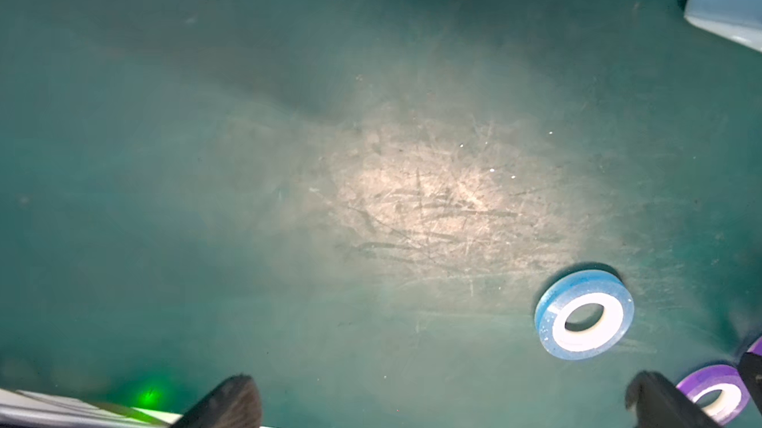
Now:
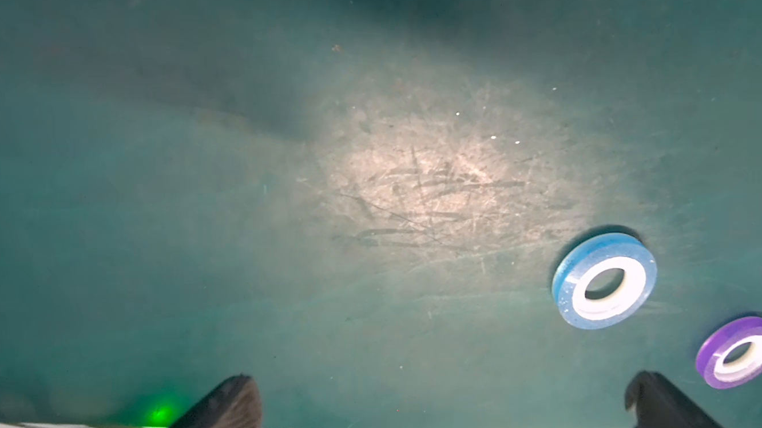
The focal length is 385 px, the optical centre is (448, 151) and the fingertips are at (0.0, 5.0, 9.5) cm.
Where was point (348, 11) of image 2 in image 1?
[375, 45]
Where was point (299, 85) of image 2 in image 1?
[323, 104]
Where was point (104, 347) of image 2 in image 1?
[111, 325]
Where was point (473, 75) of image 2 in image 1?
[480, 112]
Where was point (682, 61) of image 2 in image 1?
[668, 120]
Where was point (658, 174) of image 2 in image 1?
[641, 219]
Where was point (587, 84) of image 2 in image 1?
[581, 132]
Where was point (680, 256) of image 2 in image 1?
[657, 298]
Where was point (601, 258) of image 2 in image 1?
[583, 292]
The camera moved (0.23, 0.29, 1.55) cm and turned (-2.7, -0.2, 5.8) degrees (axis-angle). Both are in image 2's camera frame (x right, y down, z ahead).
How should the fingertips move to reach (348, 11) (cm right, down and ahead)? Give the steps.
In image 1: (375, 45)
Lens distortion: small
With the camera's turn undone = (375, 45) rotated by (2.7, 0.2, -5.8) degrees = (364, 33)
Shift in y = 33 - 11 = 22 px
Pixels from centre = 33 - 151 = -118 px
Depth = (focal length · move down - pixels from centre · move ahead) / shift = (385 · 0.29 - (-118) · 1.55) / 22 = (111.65 - (-182.9)) / 22 = 294.55 / 22 = 13.4 cm
Right of the camera ≈ -3.5 cm
Down from the camera ≈ -4.6 cm
From the fingertips = (right, down, depth) - fingertips = (-3.5, -4.6, 13.4) - (0.0, 5.0, 9.5) = (-3.5, -9.6, 3.9) cm
Is that point where the fingertips would close? no
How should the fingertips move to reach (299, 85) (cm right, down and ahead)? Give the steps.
In image 1: (323, 104)
Lens distortion: small
With the camera's turn undone = (323, 104) rotated by (2.7, 0.2, -5.8) degrees = (319, 98)
Shift in x = 319 - 299 = 20 px
Pixels from centre = 319 - 448 = -129 px
Depth = (focal length · move right - pixels from centre · move ahead) / shift = (385 · 0.23 - (-129) · 1.55) / 20 = (88.55 - (-199.95)) / 20 = 288.5 / 20 = 14.4 cm
Right of the camera ≈ -5.6 cm
Down from the camera ≈ -2.3 cm
From the fingertips = (right, down, depth) - fingertips = (-5.6, -2.3, 14.4) - (0.0, 5.0, 9.5) = (-5.6, -7.3, 4.9) cm
Is that point where the fingertips would close? no
